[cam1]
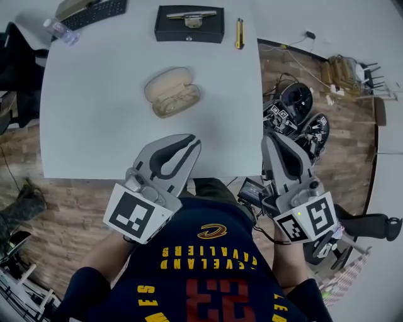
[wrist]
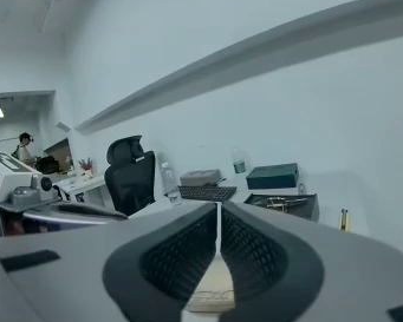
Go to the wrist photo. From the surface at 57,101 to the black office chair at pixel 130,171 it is 2.22 m.
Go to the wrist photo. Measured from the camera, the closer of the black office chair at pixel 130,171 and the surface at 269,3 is the surface at 269,3.
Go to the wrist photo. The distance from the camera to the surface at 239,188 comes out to 0.96 m.
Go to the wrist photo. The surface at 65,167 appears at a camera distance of 3.45 m.
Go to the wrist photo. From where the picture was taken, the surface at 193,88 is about 1.10 m away.
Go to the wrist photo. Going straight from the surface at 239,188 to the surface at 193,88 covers 0.69 m.
